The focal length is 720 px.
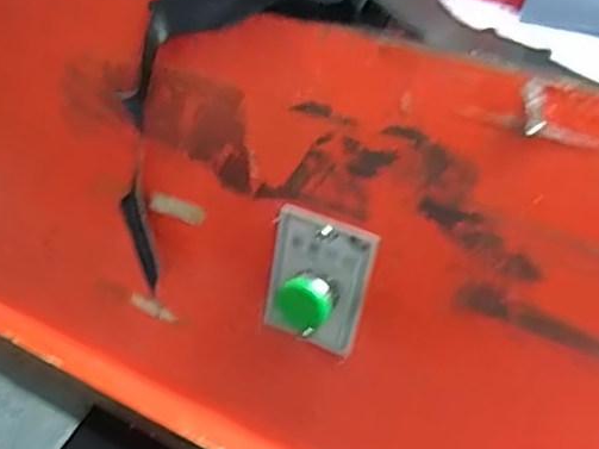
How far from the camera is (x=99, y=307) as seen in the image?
56.7 cm

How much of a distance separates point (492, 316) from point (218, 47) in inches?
8.37

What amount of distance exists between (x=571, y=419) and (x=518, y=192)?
0.141 meters

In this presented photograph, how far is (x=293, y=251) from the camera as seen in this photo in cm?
45.2

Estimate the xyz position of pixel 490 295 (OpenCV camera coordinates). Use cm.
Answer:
(10.0, 4.0, 41.3)

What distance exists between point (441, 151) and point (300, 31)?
3.73 inches

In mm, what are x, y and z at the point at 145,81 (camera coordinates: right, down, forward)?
(-94, -86, 429)

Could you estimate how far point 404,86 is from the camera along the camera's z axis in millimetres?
377

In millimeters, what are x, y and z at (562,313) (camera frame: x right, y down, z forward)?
(132, 47, 397)

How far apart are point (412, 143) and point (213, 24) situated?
0.123m

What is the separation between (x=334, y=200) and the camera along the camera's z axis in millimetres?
429

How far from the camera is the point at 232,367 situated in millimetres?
542

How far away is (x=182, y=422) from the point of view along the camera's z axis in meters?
0.554

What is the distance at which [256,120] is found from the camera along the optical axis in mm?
423

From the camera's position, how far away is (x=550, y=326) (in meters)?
0.405

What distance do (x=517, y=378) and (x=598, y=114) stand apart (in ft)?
0.530

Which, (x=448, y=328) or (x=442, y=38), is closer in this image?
(x=442, y=38)

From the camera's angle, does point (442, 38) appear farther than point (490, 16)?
No

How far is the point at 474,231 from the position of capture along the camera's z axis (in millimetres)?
396

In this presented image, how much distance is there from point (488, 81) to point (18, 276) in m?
0.456
